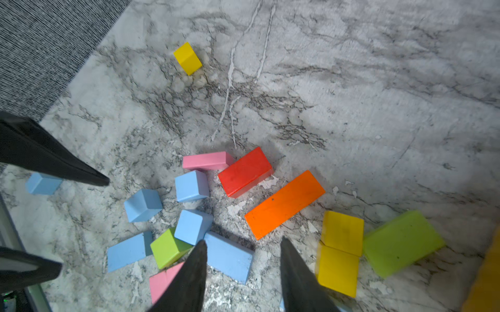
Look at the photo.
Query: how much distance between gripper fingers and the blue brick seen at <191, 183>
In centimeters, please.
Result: The blue brick seen at <191, 183> is located 14.1cm from the end effector's fingertips.
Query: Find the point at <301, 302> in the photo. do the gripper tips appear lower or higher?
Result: The gripper tips are higher in the photo.
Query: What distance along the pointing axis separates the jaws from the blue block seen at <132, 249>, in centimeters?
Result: The forward distance from the fingertips along the gripper's axis to the blue block seen at <132, 249> is 9.0cm.
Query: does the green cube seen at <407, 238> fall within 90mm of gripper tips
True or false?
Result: false
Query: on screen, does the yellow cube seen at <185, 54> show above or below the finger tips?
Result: The yellow cube seen at <185, 54> appears above the finger tips in the image.
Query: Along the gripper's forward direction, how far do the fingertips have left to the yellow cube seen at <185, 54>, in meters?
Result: For the fingertips to be even with the yellow cube seen at <185, 54>, the arm must advance 0.266m.
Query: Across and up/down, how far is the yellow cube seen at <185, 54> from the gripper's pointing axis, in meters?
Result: In the end effector's frame, pointing the fingers straight at the yellow cube seen at <185, 54> calls for a shift of 0.101m left and 0.092m up.
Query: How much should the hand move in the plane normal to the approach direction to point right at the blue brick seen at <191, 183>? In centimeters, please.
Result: The in-plane displacement from the gripper axis to the blue brick seen at <191, 183> amounts to 6.7cm left and 4.4cm down.
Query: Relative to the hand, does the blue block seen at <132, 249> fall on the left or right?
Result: Aligning the TCP with the blue block seen at <132, 249> requires a shift to the left.
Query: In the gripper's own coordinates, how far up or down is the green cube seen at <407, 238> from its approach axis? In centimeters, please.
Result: In gripper coordinates, the vertical correction needed to align with the green cube seen at <407, 238> is 5.1cm down.
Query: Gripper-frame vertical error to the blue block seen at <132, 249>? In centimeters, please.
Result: The up/down move of the end effector in its own frame that lines it up with the blue block seen at <132, 249> is 12.6cm down.
